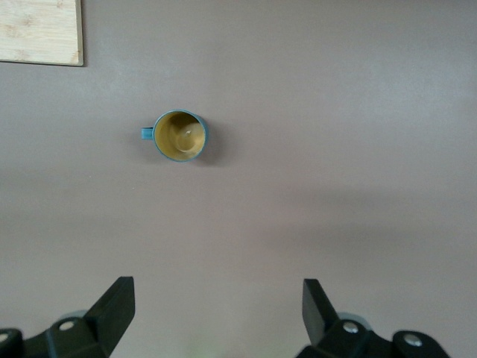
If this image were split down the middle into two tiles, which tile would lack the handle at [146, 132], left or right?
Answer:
right
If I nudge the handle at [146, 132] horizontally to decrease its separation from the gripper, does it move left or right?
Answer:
right
